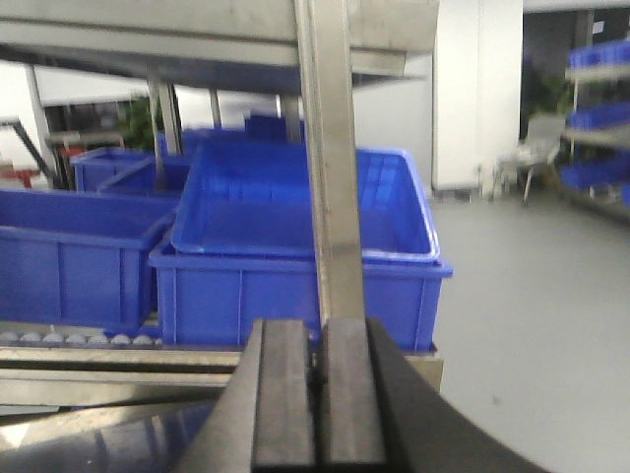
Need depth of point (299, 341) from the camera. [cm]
Looks like 10.6 centimetres.
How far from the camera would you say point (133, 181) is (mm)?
Depth: 1270 millimetres.
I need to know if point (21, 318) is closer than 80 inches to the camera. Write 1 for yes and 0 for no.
1
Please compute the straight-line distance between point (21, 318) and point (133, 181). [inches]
Just about 20.7 inches.
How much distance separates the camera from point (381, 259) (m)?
0.746 metres or so.
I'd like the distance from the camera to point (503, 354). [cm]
I'd estimate 226.2 centimetres.
